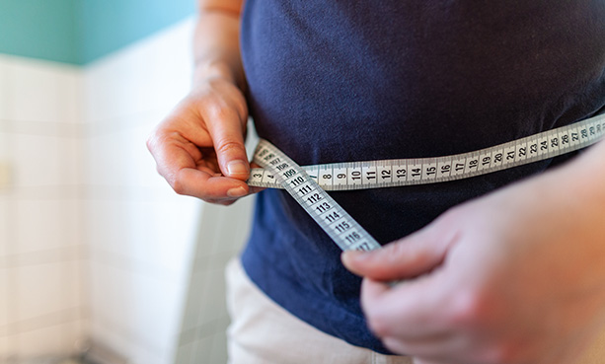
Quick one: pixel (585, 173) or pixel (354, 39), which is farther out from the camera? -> Pixel (354, 39) is farther.
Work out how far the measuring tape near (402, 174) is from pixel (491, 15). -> Roughly 11.7 cm in a straight line.
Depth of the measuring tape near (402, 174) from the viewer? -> It's about 34.8 cm away.
